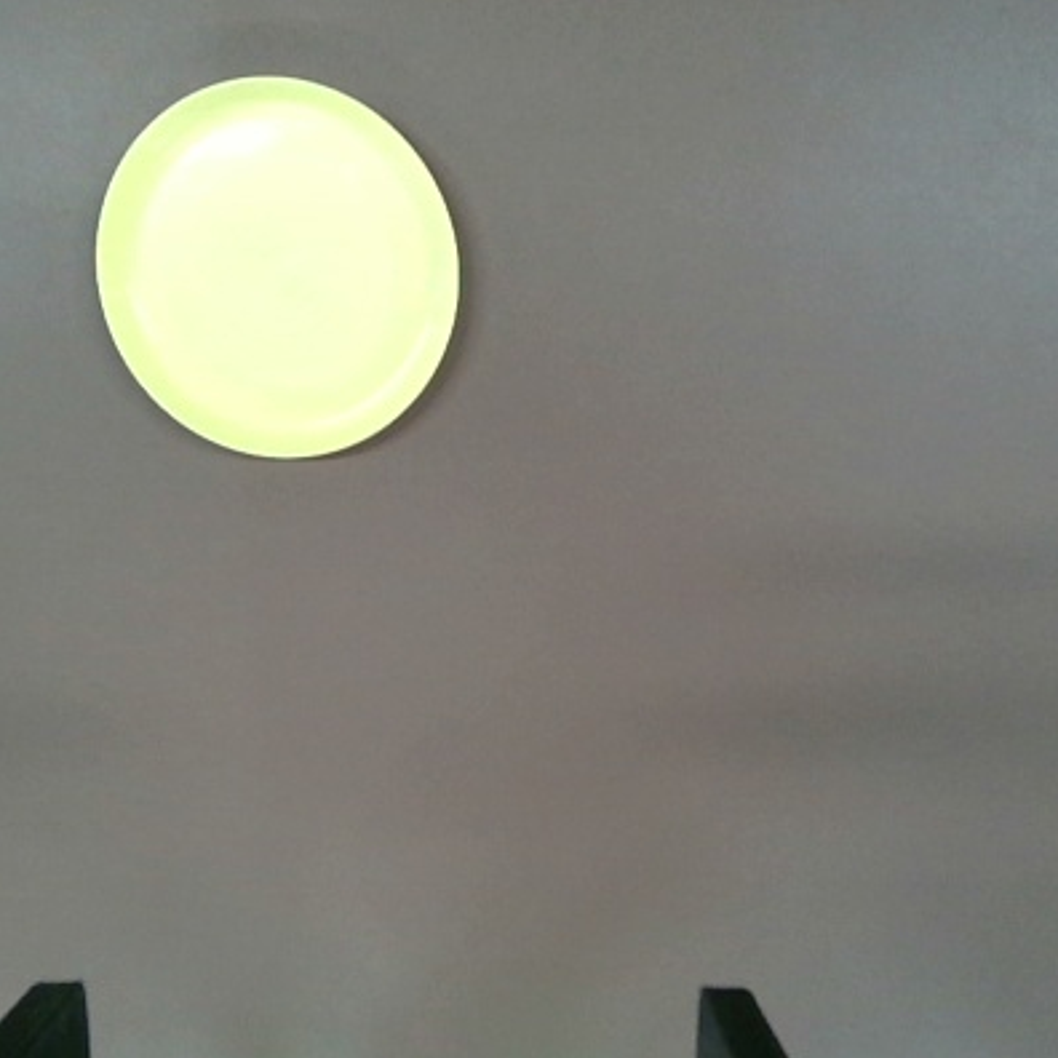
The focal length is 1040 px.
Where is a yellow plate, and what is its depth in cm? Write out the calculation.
Position in the image: (281, 271)
Endpoints: (277, 78), (277, 455)
Size in pixels = 455 - 78 = 377 px
True size ≈ 18.5 cm
Depth = focal length * true size / size in pixels = 1040 * 18.5 / 377 = 51.0 cm
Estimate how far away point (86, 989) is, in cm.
68.6
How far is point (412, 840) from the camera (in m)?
0.649
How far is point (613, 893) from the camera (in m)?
0.661
